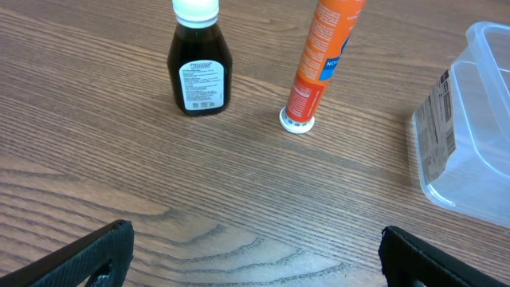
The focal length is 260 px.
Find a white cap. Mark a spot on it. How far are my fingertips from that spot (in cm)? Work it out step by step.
Where the fingertips would meet: pixel (253, 235), depth ~ 9.5 cm
White cap: pixel (197, 12), depth ~ 16.7 cm
Ahead = object depth - fingertip depth = 16.7 - 9.5 = 7.2 cm
Right of the fingertips ~ -3.7 cm
Down from the fingertips ~ -11.9 cm
Straight-line distance = sqrt(ahead**2 + right**2 + down**2) = sqrt(7.2**2 + (-3.7)**2 + (-11.9)**2) = 14.4 cm
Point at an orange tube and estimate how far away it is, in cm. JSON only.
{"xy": [337, 12], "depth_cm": 15.2}
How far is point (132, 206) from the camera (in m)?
0.193
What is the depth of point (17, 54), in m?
0.266
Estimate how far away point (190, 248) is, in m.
0.182
